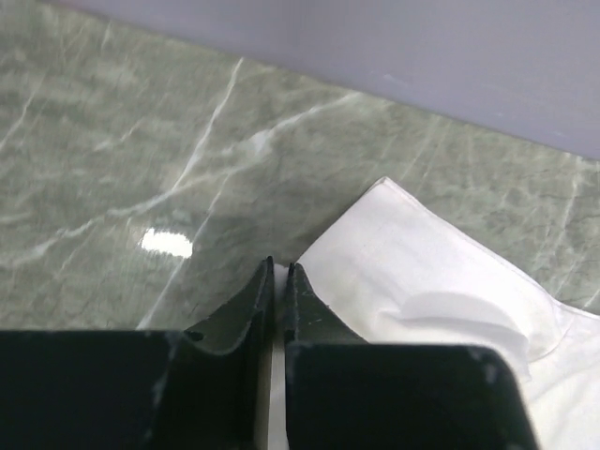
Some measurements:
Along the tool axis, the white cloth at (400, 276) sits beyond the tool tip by 3.1 cm.
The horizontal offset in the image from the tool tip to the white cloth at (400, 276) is 6.3 cm to the right.
